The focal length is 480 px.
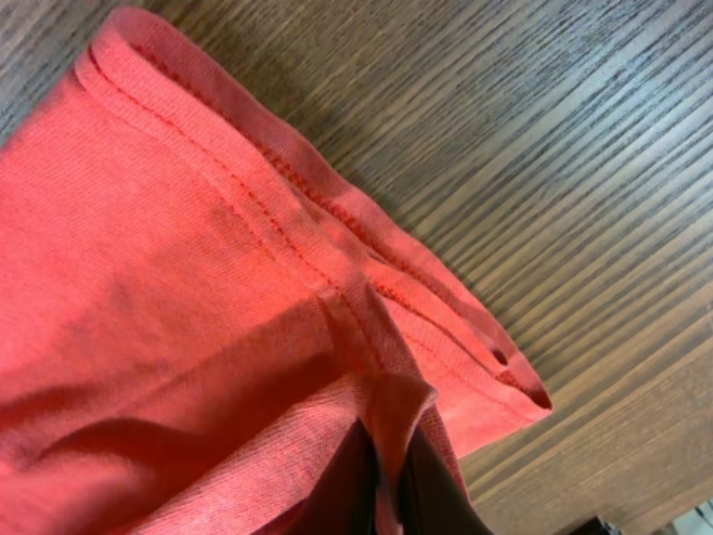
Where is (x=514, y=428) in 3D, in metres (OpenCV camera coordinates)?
(0.065, 0.066, 0.192)

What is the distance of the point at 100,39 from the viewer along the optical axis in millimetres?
106

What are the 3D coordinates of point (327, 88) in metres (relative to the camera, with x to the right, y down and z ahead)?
(-0.007, -0.046, 0.125)

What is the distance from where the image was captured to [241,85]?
12.2 cm

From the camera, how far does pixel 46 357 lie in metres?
0.149

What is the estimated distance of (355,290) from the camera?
0.463 feet

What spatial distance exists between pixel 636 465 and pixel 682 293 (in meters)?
0.116

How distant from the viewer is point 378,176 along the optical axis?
0.139 metres

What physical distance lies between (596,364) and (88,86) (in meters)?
0.200

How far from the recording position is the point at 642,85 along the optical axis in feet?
0.440

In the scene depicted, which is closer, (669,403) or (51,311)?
(51,311)

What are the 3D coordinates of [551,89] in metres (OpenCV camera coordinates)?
(0.055, -0.050, 0.132)

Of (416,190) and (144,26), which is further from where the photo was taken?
(416,190)

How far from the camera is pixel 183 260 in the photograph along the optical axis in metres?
0.136

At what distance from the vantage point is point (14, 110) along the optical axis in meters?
0.119

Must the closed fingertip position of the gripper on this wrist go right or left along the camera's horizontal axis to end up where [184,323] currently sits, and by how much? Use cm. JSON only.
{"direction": "left", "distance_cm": 5.8}

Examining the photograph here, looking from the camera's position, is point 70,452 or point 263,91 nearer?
point 263,91

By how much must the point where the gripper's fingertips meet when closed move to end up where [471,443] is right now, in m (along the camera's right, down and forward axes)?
(0.041, 0.040, 0.105)

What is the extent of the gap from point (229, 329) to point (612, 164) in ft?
0.428

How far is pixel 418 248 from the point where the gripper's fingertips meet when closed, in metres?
0.071

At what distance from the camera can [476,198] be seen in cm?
14.7

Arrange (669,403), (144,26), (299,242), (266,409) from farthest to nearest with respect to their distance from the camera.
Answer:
1. (669,403)
2. (266,409)
3. (299,242)
4. (144,26)

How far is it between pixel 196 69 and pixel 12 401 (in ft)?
0.389

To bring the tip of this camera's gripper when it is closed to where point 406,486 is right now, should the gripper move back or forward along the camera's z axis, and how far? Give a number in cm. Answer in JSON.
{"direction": "back", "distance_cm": 2.7}

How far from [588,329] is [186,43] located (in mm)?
167

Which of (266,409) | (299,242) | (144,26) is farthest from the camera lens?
(266,409)

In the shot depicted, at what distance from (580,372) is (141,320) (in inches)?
6.62
